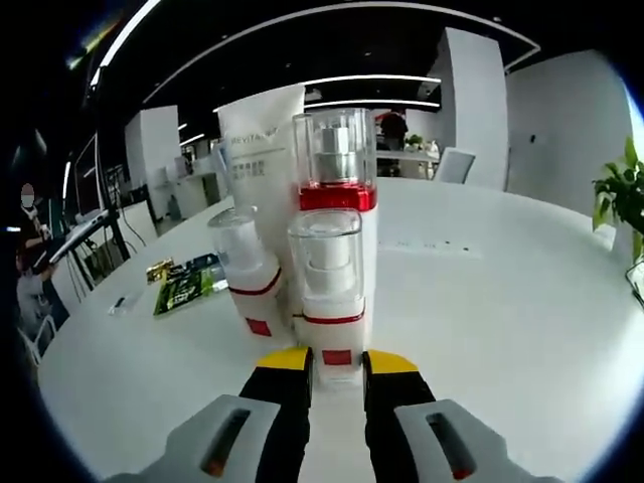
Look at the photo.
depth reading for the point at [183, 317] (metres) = 0.192
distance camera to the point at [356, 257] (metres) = 0.085
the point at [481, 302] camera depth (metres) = 0.190
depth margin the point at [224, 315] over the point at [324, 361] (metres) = 0.097
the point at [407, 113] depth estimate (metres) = 4.383
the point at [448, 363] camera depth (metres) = 0.137
